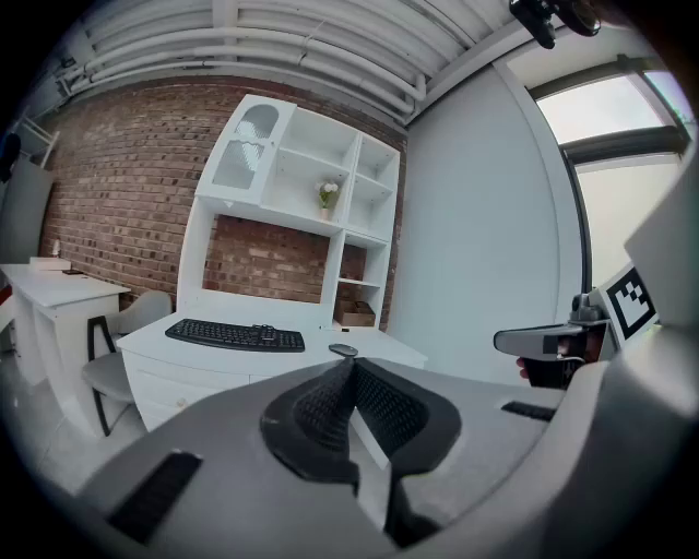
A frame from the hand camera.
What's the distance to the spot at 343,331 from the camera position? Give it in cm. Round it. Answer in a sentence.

The spot at 343,331 is at a depth of 78 centimeters.

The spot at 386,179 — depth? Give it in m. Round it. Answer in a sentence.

The spot at 386,179 sits 1.01 meters from the camera.

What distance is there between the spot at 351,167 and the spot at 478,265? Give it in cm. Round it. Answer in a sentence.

A straight line from the spot at 351,167 to the spot at 478,265 would be 87 centimeters long.

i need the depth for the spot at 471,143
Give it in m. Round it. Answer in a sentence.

From the viewpoint of this photo, the spot at 471,143 is 0.77 meters away.

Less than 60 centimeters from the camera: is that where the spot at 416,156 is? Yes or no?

No.

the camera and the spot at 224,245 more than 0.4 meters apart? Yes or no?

Yes.

